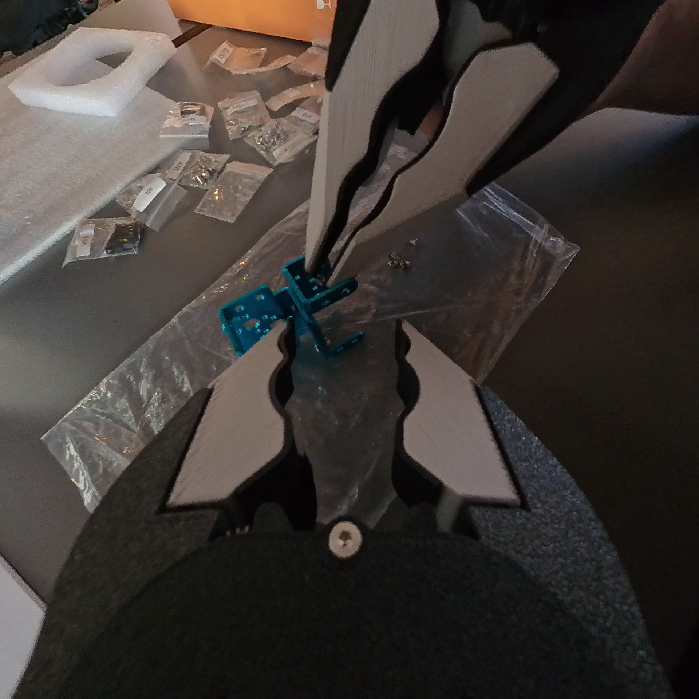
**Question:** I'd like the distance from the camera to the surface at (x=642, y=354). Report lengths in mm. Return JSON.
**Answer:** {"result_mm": 157}

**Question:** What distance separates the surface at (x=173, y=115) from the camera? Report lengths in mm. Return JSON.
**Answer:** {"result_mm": 266}

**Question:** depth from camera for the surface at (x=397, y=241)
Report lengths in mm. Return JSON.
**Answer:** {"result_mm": 117}

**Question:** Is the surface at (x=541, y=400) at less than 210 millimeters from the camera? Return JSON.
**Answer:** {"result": true}

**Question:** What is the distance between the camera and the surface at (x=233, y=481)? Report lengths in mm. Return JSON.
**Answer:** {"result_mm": 65}

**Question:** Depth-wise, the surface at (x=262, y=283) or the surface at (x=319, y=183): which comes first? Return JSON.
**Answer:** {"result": "surface at (x=319, y=183)"}

